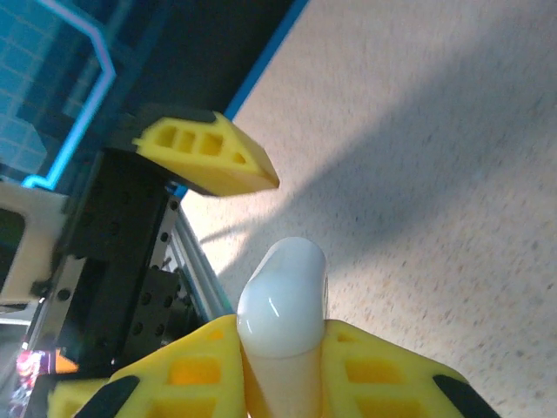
(1) Tell me whether pixel <470, 318> is closer to the camera than pixel <106, 67>.
Solution: yes
(2) From the camera's viewpoint, is pixel <63, 37> closer in than pixel <420, 17>?
Solution: no
(3) Verify: pixel <466, 262> has smaller depth from the camera than pixel <429, 47>.
Solution: yes
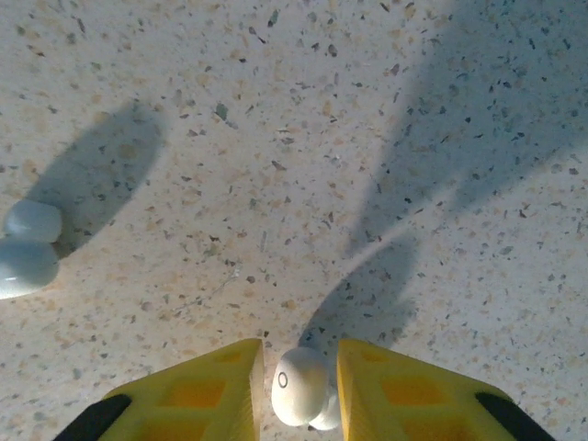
(4) Tell me whether pixel <201, 379> is closer to the camera than pixel <464, 310>.
Solution: yes
(5) From the camera's viewpoint, is pixel <160, 43> closer in than pixel <416, 282>?
Solution: yes
